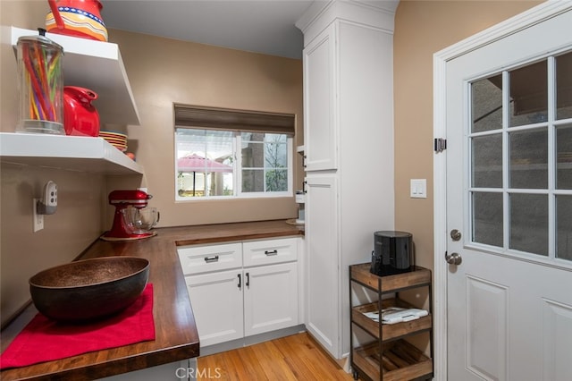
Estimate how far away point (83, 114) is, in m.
0.99
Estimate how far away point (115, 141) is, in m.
1.70
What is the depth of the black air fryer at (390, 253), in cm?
185.1
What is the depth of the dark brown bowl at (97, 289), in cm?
80.2
